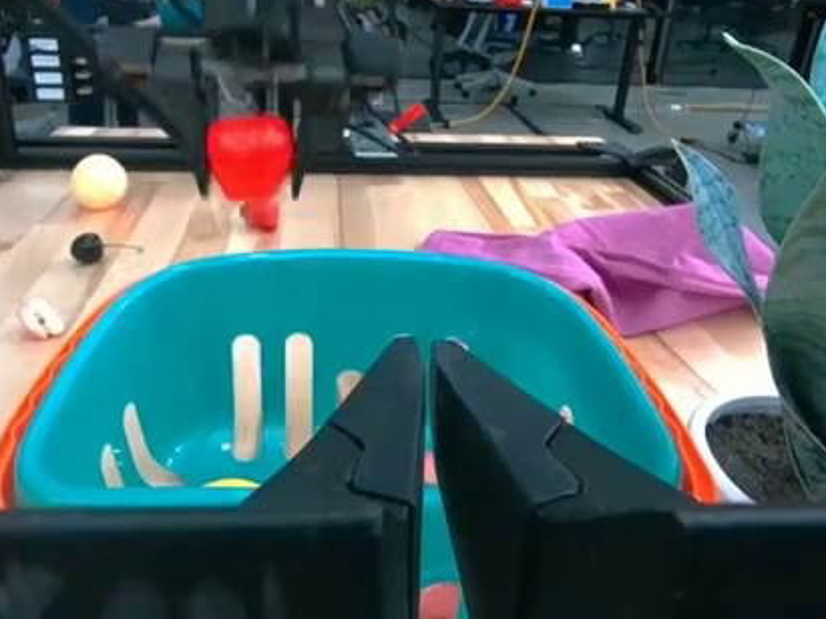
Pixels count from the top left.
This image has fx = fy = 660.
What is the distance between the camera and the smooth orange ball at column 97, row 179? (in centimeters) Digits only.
61.6
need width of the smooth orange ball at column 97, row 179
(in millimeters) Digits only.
50
